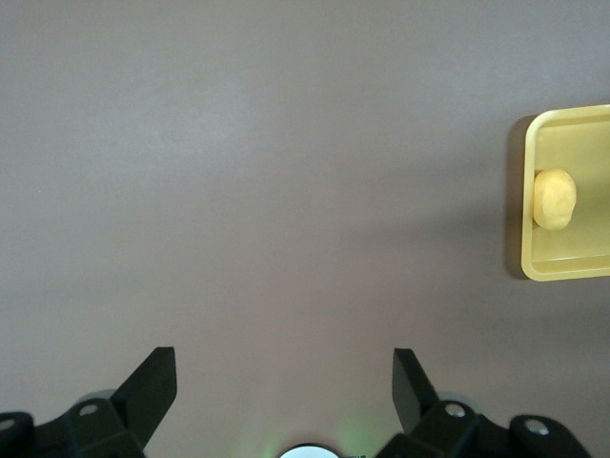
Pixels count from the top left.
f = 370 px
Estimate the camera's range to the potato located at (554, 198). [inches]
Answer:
21.2 inches.
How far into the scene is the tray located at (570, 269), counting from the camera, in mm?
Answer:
587 millimeters.
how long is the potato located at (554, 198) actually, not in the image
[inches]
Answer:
3.6 inches.
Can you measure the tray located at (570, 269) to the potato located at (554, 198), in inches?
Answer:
5.2 inches.
